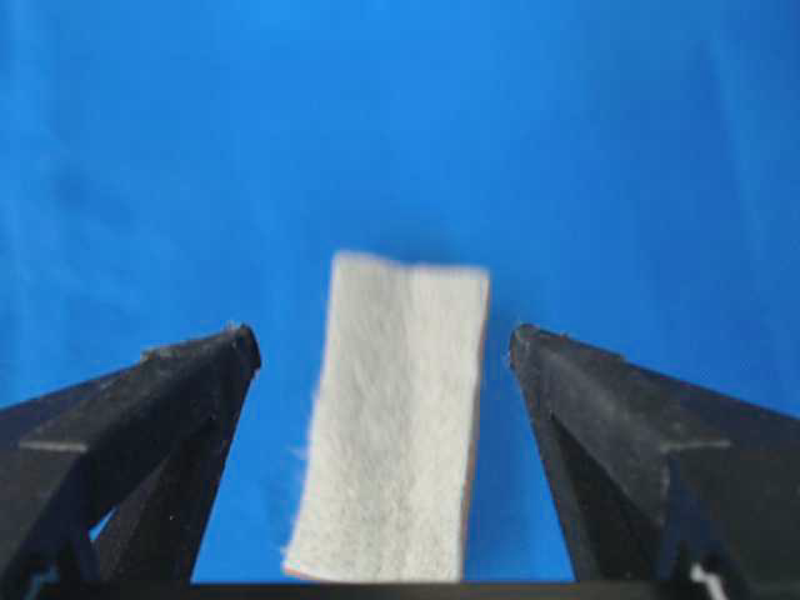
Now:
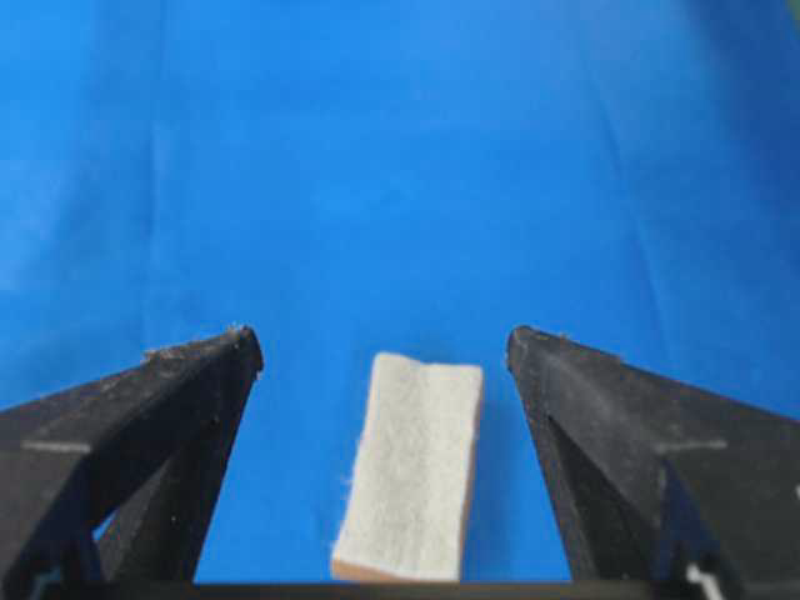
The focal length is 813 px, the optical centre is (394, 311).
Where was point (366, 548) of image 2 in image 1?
[331, 555]
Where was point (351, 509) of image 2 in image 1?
[307, 497]
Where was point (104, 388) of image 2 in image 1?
on the gripper
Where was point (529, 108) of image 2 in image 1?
out of view
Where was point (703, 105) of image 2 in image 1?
out of view
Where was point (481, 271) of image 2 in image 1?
[485, 120]
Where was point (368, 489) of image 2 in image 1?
[329, 466]
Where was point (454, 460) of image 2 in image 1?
[452, 417]
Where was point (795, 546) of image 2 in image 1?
on the gripper
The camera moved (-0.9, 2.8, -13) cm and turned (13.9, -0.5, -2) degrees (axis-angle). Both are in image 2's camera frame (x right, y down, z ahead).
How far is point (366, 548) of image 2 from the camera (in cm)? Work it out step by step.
In image 1: (331, 555)
Lens distortion: small
Corrected for the turn = (331, 555) rotated by (-13.9, 0.5, 2) degrees = (318, 789)
Parallax in y = 789 - 548 = 241 px
Pixels from centre = 789 - 311 = 478 px
Depth = (focal length × move down - pixels from centre × move ahead) / parallax = (813 × 2.8 - 478 × (-13)) / 241 = (2276.4 - (-6214)) / 241 = 8490.4 / 241 = 35.2 cm
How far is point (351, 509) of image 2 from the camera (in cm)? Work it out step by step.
In image 1: (307, 497)
Lens distortion: small
Corrected for the turn = (307, 497) rotated by (-13.9, 0.5, 2) degrees = (296, 718)
Parallax in y = 718 - 509 = 209 px
Pixels from centre = 718 - 311 = 407 px
Depth = (focal length × move down - pixels from centre × move ahead) / parallax = (813 × 2.8 - 407 × (-13)) / 209 = (2276.4 - (-5291)) / 209 = 7567.4 / 209 = 36.2 cm
